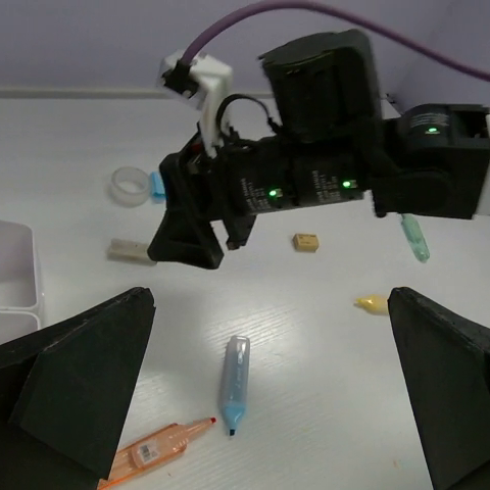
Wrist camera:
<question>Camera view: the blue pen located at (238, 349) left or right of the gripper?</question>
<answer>left</answer>
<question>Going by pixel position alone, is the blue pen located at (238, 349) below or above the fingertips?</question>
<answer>below</answer>
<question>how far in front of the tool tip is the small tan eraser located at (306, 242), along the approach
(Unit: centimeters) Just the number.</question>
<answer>28.0</answer>
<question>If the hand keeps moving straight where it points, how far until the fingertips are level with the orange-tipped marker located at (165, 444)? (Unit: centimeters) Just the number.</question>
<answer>0.7</answer>
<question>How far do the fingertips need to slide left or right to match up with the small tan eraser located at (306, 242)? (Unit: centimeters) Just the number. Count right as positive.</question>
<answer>3.6</answer>
